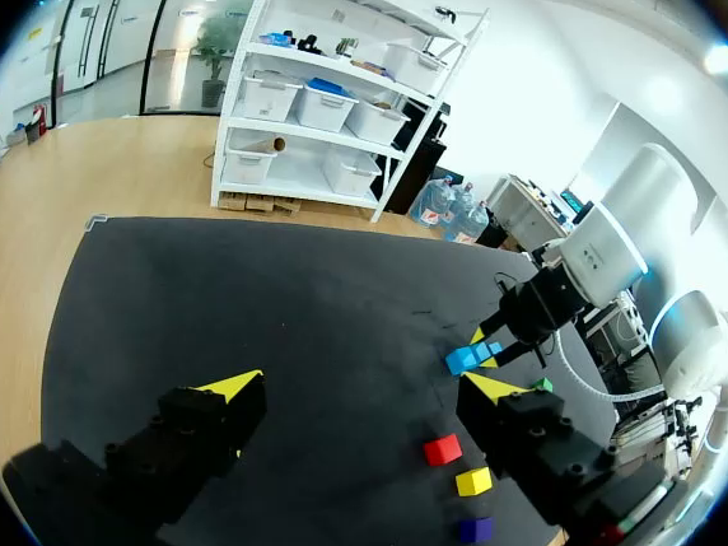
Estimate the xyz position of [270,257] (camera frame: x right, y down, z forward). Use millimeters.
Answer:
(-134, -22, 368)

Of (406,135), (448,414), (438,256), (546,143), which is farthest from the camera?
(546,143)

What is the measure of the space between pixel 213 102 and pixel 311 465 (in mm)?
3218

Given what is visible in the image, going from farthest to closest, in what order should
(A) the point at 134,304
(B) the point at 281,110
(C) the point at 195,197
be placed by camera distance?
(C) the point at 195,197
(B) the point at 281,110
(A) the point at 134,304

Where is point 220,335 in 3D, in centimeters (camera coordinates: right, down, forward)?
(-15.9, 6.9, 26.1)

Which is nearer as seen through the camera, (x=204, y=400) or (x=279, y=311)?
(x=204, y=400)

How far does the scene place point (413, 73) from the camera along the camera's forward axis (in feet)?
3.713

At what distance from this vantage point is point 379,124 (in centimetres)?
138.0

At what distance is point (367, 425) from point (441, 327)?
0.693 feet

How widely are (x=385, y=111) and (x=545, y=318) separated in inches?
56.89

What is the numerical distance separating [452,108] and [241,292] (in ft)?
7.684

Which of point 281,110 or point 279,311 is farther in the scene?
point 281,110

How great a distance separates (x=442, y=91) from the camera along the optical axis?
1254mm

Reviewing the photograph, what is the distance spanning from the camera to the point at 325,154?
5.829 ft

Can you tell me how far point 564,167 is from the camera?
8.040ft

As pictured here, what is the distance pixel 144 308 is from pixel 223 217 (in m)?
1.321

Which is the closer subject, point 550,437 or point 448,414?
point 550,437

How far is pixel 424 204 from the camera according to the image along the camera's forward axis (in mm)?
2092

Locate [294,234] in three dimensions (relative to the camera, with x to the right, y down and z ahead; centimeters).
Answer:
(-11.2, -6.2, 42.1)

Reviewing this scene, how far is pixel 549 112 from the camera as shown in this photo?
76.52 inches

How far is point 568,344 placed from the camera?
1.912ft

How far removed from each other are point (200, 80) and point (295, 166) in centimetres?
185.0

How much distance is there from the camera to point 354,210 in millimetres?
1931
